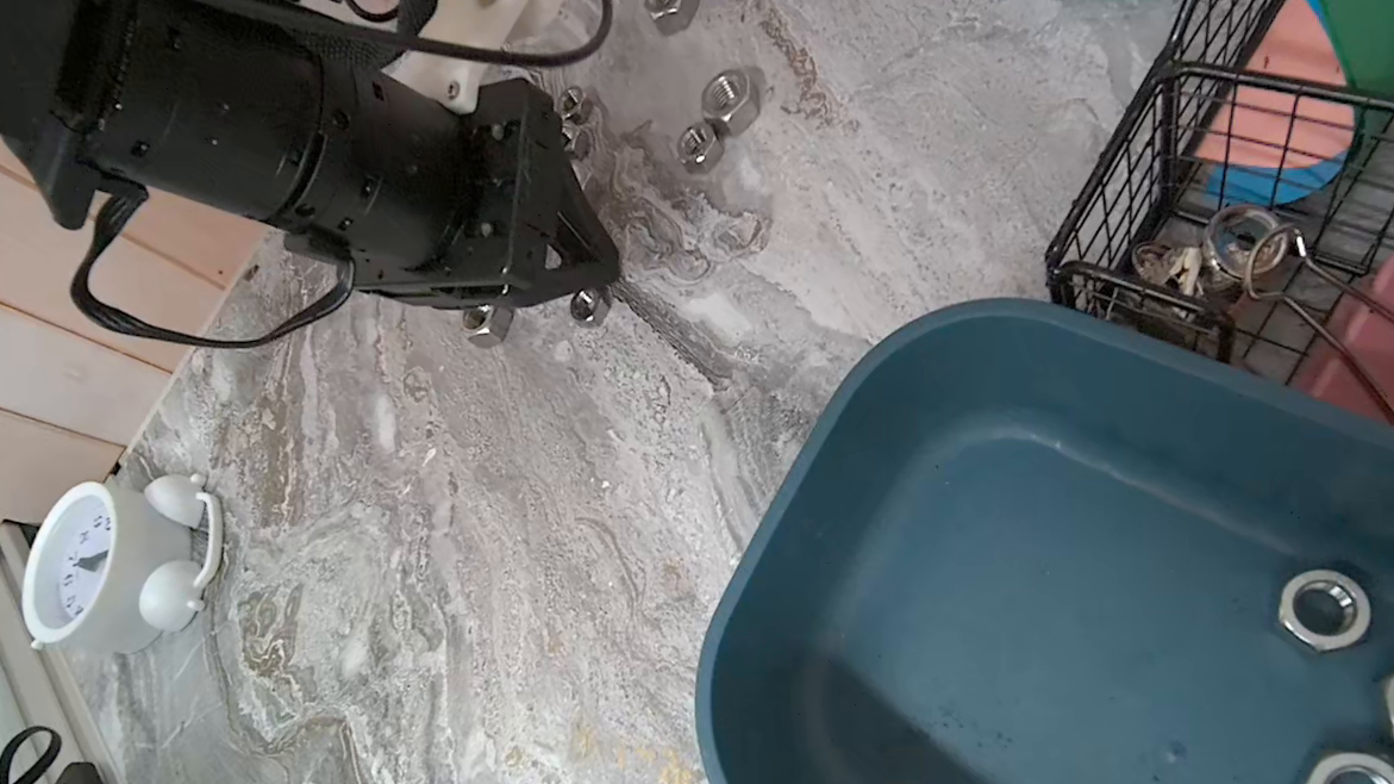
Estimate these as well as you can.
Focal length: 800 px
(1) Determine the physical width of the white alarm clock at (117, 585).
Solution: For the white alarm clock at (117, 585), the width is 116mm.
